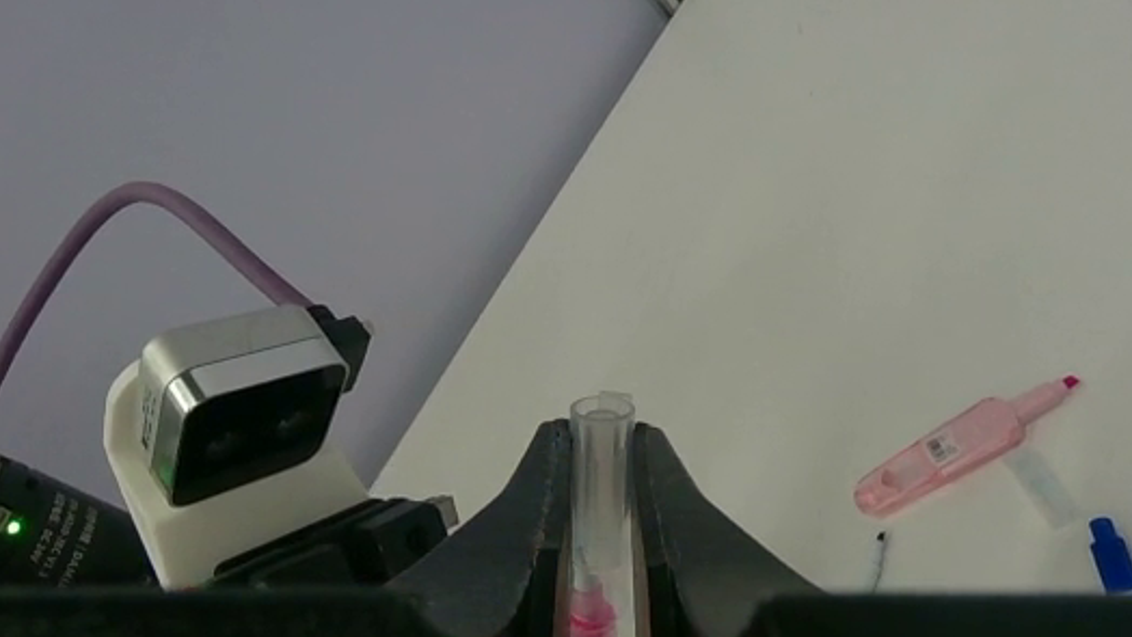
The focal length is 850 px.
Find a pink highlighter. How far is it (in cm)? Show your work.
Location: (986, 430)
Edge pixels: (860, 506), (1075, 377)
Size in the image = sqrt((1075 - 860)**2 + (506 - 377)**2) = 251 px
Real size ~ 11.6 cm
Distance = focal length * real size / size in the image = 850 * 11.6 / 251 = 39.3 cm
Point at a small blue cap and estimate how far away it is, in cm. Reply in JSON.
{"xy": [1115, 566], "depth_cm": 32.9}
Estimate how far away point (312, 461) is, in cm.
23.0
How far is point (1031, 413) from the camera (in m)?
0.392
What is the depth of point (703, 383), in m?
0.555
